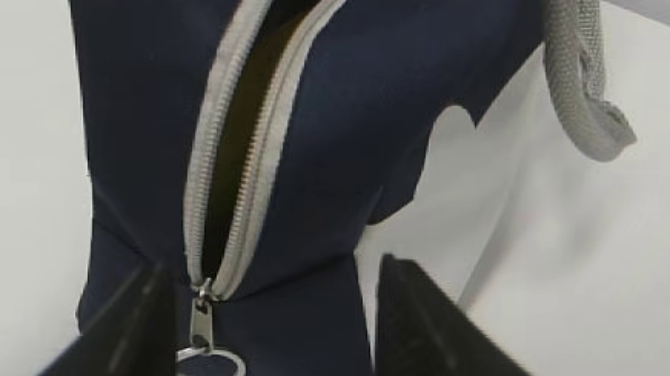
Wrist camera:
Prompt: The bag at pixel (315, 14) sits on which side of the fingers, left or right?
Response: right

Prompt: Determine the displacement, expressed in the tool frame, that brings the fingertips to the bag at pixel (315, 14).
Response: right: 13 mm; up: 21 mm; forward: 109 mm

